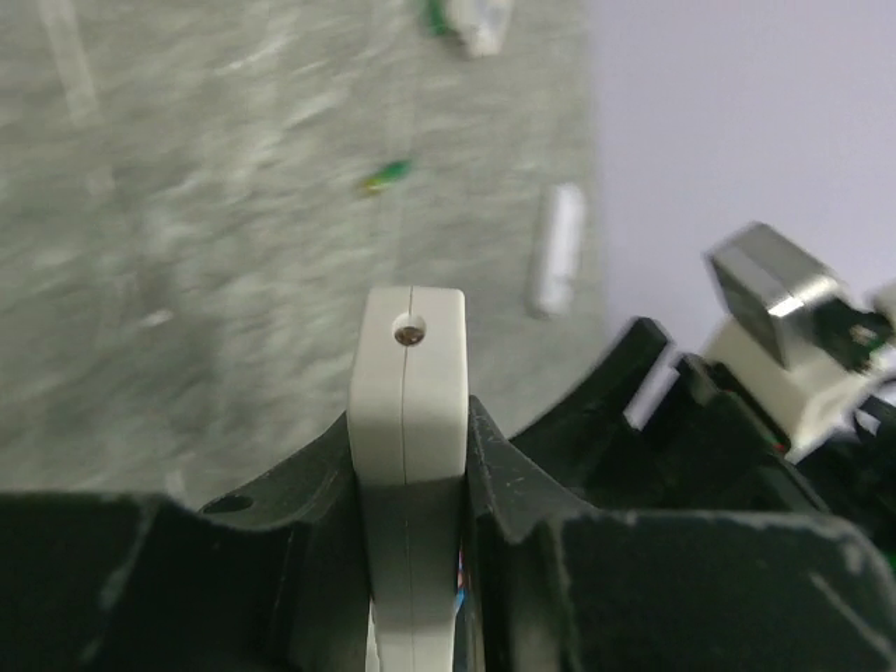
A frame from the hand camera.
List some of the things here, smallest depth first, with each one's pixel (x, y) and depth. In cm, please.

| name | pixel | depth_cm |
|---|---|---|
| white plastic bar | [408, 412] | 8.4 |
| white plastic bar | [809, 401] | 19.1 |
| small green yellow object | [394, 171] | 34.0 |

